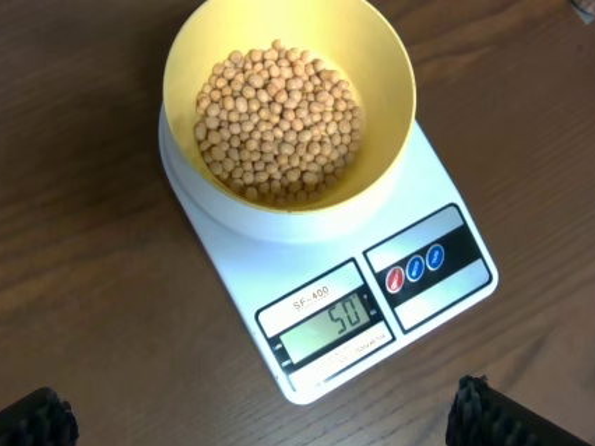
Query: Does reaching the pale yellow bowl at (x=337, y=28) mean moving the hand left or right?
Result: right
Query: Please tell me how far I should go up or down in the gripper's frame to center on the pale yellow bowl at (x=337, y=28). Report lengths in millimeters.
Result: up 74 mm
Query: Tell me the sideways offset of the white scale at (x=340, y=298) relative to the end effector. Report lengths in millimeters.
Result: right 45 mm
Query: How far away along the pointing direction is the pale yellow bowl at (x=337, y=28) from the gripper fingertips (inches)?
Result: 7.6 in
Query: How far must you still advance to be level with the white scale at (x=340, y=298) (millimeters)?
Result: 154 mm
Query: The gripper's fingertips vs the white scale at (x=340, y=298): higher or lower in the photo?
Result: lower
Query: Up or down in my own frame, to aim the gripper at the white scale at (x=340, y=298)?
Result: down
